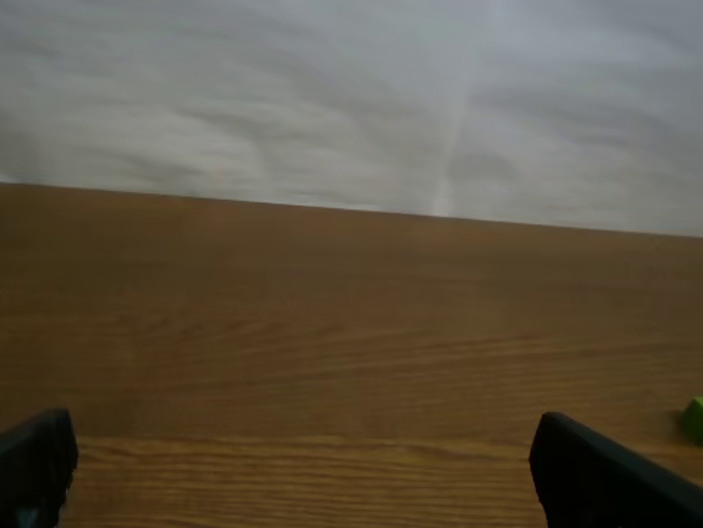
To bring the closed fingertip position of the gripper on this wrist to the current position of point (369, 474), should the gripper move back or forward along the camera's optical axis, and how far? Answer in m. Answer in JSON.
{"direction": "forward", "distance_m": 0.200}

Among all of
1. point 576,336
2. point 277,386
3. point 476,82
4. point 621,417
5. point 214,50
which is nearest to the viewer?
point 277,386

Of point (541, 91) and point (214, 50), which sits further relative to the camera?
point (541, 91)

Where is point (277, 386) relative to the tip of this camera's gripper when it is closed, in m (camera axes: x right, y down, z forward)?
(-0.044, 0.054, 0.250)

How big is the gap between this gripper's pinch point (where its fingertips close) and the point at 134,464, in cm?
22.6

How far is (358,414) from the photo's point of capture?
33.8cm

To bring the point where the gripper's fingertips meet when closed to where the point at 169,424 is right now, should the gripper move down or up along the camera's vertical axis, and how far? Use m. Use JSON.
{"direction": "down", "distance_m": 0.069}

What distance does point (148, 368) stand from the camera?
33.6 centimetres

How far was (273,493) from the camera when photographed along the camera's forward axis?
272 mm

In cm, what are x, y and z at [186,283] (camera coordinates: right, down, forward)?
(-15.7, 1.9, 43.8)

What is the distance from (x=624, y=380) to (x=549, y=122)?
354mm

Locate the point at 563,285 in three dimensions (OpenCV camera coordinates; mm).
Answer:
(238, 24, 566)

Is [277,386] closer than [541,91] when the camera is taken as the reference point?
Yes

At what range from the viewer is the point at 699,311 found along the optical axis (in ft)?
1.85

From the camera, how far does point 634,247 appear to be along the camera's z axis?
0.70m

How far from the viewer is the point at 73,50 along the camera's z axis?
50.2 centimetres

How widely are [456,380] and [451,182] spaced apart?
0.35 meters

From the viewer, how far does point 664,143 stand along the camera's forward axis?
2.239ft

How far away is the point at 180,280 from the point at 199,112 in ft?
0.77

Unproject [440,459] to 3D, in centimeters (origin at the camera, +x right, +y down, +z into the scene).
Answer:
(5.7, 12.8, 31.8)

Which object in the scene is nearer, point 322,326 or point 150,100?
point 322,326

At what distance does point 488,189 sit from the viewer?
0.68 m

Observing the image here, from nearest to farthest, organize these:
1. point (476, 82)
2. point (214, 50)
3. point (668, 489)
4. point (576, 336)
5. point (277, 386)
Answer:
1. point (668, 489)
2. point (277, 386)
3. point (576, 336)
4. point (214, 50)
5. point (476, 82)

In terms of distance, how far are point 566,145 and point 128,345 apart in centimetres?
59.3

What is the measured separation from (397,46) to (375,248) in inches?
9.36

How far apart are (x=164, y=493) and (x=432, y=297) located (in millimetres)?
316

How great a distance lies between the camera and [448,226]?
65.9 centimetres
